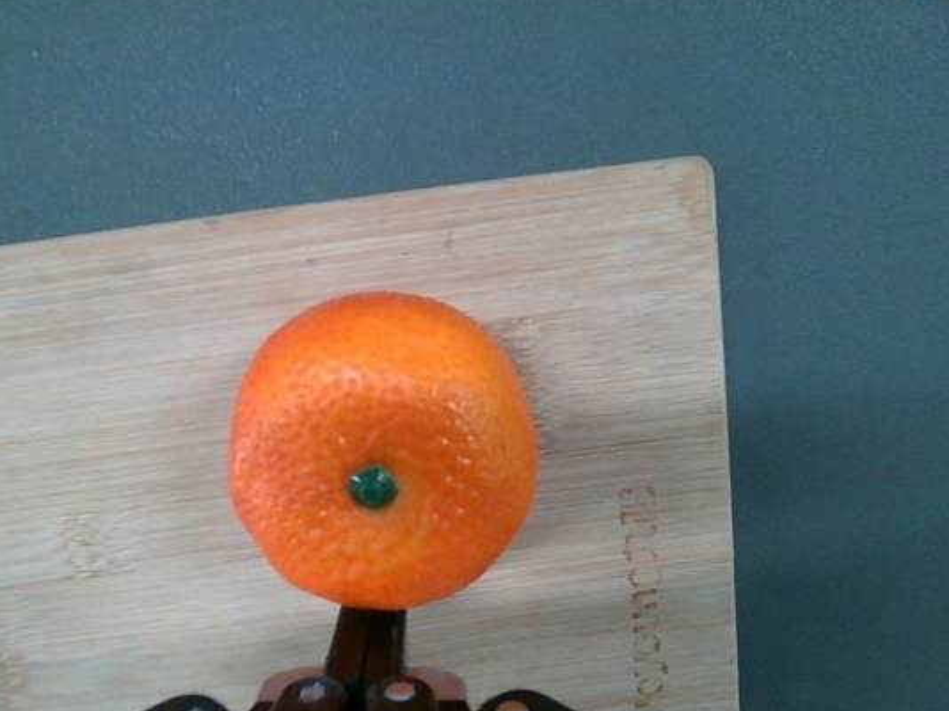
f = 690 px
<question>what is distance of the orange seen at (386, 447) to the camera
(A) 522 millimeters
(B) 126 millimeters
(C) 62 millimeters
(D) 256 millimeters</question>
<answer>B</answer>
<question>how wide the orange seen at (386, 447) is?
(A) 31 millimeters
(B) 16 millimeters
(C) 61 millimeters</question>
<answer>C</answer>
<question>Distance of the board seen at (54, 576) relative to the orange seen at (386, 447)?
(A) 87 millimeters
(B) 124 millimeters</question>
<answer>B</answer>
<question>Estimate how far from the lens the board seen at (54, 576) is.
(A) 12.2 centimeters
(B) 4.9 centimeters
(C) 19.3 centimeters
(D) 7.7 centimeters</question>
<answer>C</answer>
